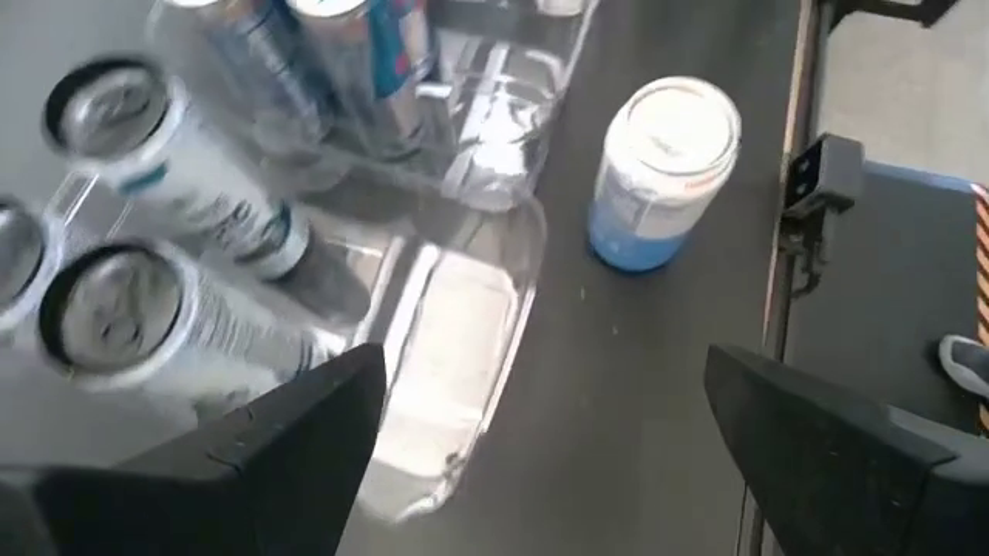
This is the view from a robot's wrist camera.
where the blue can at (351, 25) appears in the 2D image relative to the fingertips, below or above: above
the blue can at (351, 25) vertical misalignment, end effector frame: up 9.4 cm
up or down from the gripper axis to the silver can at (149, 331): down
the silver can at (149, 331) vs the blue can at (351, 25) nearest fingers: silver can
